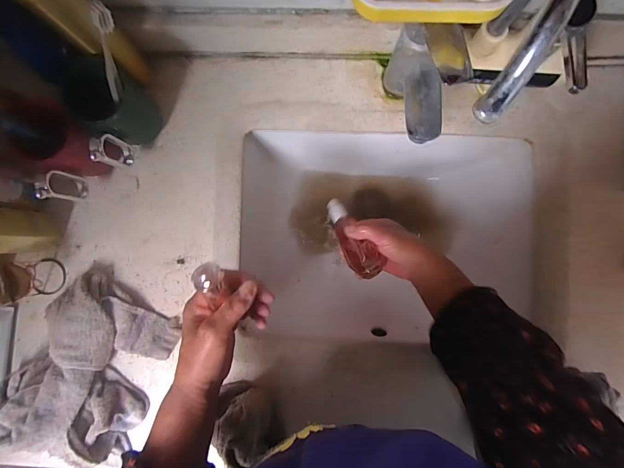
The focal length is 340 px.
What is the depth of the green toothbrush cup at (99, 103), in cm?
41.6
